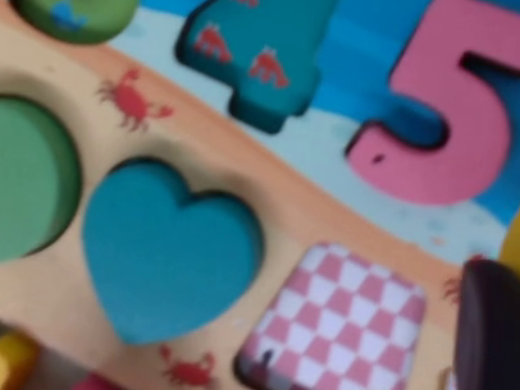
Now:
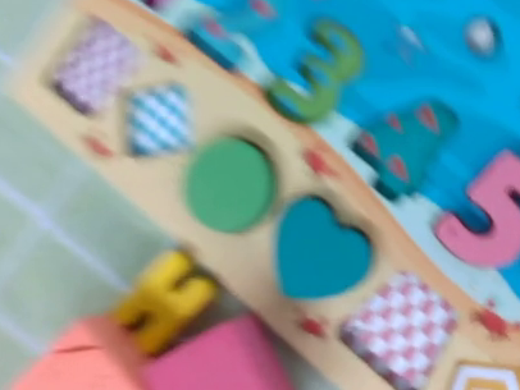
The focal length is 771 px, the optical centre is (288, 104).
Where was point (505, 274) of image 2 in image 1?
[489, 204]
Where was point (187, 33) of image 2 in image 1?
out of view
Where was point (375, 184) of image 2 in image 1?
[237, 111]
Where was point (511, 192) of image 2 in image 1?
[469, 61]
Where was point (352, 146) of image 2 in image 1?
[184, 56]
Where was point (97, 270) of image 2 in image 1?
out of view
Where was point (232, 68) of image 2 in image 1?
out of view
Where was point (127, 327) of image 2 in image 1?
out of view
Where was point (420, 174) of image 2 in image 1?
[310, 72]
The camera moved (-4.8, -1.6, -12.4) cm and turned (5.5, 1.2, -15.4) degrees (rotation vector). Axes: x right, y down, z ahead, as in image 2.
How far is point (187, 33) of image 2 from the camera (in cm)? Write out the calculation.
Same point in image 1: out of view, so can't triangulate
Depth ≈ 30.6 cm
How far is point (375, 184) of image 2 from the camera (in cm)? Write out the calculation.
Same point in image 1: (237, 111)
Lens distortion: small
Corrected for the turn = (237, 111) rotated by (-5.5, -1.2, 15.4) degrees = (211, 168)
Disparity in x = 211 - 375 = -164 px
Pixels from centre = 211 - 288 = -77 px
Depth = (focal length * move right - pixels from centre * move ahead) / disparity = (771 * (-4.8) - (-77) * (-12.4)) / (-164) = (-3700.8 - 954.8) / (-164) = -4655.6 / (-164) = 28.4 cm
